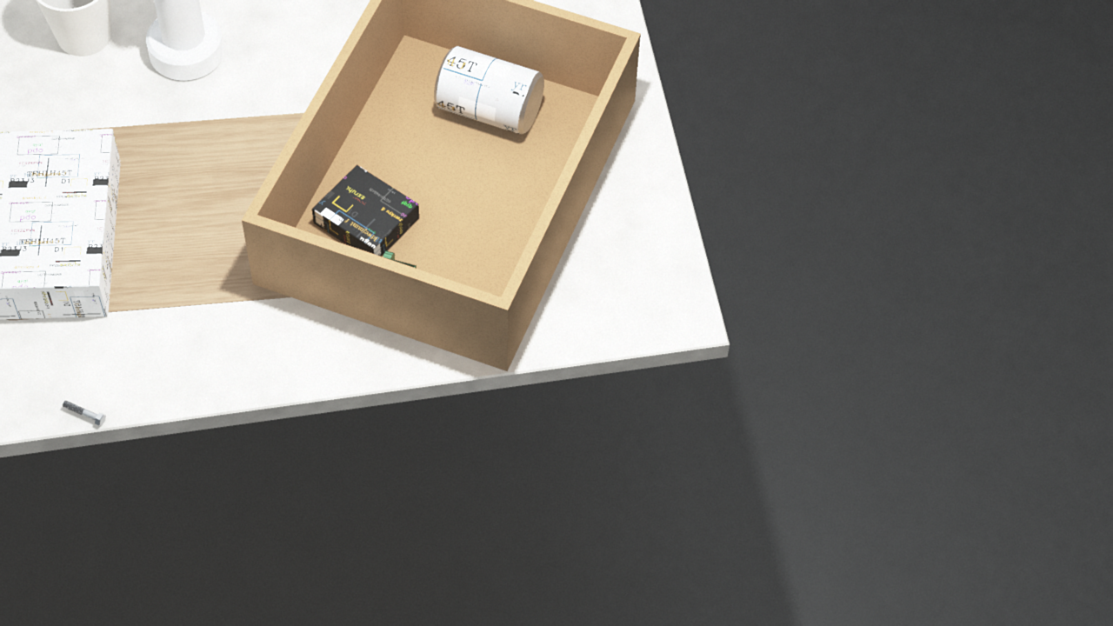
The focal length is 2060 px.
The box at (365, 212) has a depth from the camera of 2.27 m.
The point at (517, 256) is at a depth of 2.28 m.
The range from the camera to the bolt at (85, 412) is 2.15 m.
